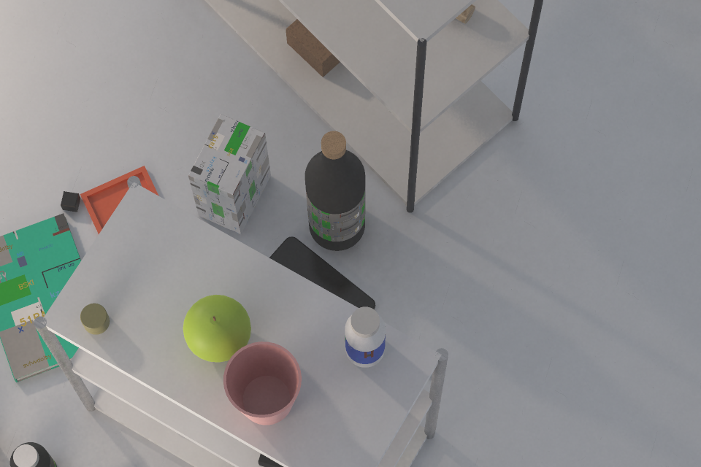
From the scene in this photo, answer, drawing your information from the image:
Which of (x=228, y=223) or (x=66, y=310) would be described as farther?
(x=228, y=223)

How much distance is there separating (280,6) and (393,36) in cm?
34.9

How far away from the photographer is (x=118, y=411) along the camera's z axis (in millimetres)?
2395

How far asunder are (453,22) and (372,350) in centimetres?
51.8

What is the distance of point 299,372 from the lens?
6.312 ft

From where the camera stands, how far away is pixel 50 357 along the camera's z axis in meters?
2.419

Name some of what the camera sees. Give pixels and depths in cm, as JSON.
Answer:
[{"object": "cup", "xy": [263, 381], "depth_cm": 200.8}, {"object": "block", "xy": [70, 201], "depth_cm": 248.4}]

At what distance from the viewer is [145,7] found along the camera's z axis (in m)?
2.597

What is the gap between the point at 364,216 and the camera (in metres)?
2.440

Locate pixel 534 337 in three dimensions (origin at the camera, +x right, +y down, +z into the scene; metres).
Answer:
(0.243, 0.137, 2.440)

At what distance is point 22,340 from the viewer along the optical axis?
7.961 feet

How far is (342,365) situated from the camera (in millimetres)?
2017

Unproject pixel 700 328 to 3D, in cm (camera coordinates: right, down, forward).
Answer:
(46.3, 12.6, 244.2)

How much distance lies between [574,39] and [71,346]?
812mm

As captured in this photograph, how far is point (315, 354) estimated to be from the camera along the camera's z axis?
2.022 m

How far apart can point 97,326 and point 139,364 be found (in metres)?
0.062

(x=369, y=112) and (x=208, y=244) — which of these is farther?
(x=369, y=112)
